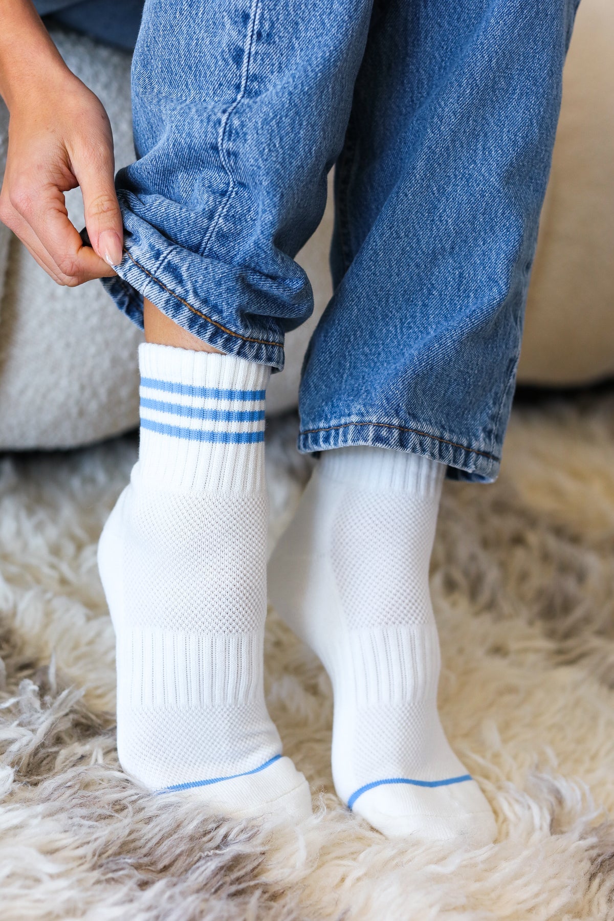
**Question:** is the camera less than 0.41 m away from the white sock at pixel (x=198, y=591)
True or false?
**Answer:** false

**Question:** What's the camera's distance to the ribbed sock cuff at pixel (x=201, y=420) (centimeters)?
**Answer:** 71.8 cm

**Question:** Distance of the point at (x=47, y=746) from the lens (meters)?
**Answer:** 0.738 m

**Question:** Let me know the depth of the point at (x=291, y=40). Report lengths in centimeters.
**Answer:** 65.7 cm

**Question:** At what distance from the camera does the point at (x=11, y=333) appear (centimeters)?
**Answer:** 95.0 cm

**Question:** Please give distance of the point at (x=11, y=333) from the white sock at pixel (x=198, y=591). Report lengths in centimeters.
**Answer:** 33.7 cm

